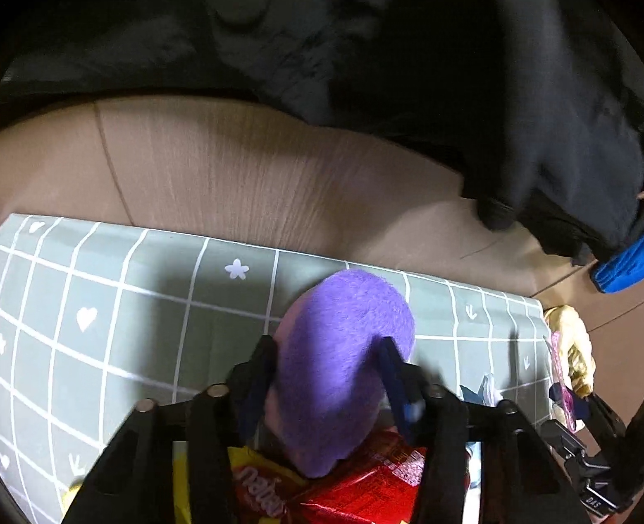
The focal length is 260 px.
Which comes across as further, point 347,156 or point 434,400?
point 347,156

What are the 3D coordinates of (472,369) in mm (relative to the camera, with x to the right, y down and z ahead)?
(124, 87, 169)

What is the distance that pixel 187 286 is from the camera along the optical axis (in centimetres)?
13.3

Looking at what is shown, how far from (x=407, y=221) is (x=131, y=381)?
178 millimetres

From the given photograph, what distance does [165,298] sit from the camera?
0.410 feet

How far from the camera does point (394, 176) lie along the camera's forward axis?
10.6 cm

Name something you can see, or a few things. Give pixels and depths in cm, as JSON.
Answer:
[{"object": "green checked mat", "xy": [119, 310], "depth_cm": 11.2}, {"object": "beige sofa", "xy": [243, 174], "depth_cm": 10.6}]

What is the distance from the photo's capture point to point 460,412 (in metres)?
0.060

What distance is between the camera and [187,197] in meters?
0.116

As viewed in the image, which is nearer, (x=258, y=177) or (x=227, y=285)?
(x=258, y=177)

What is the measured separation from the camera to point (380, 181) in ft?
0.358

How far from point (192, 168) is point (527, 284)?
297 mm

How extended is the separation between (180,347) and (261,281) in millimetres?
62

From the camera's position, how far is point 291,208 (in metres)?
0.126

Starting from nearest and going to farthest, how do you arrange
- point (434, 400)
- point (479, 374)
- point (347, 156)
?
1. point (434, 400)
2. point (347, 156)
3. point (479, 374)

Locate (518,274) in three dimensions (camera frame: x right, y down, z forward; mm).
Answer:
(180, 9, 182)

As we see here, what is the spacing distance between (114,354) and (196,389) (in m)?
0.054

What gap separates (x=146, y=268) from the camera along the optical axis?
12.8 centimetres
